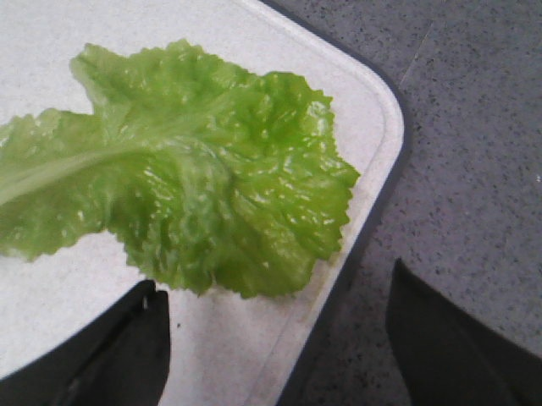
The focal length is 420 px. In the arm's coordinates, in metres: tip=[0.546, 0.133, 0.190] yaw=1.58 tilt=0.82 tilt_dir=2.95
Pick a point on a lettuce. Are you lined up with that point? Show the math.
Lettuce: at (196, 187)
Where the gripper would land, going straight down: (250, 331)
Error right in the image ≈ -0.025 m
Error up in the image ≈ 0.046 m
Image right, in the arm's axes = (cos(yaw), sin(yaw)) = (cos(1.58), sin(1.58)) = (-0.009, 1.000)
Image up, in the arm's axes = (-sin(yaw), cos(yaw)) = (-1.000, -0.009)
Move = error right · image right + error up · image up = -0.025 · (-0.009, 1.000) + 0.046 · (-1.000, -0.009) = (-0.046, -0.025) m
Target = tip + move = (0.546, 0.133) + (-0.046, -0.025) = (0.500, 0.108) m
Length of the move = √((-0.046)² + (-0.025)²) = 0.052 m
Lined up (within 0.02 m)? 0.052 ≥ 0.02, so no
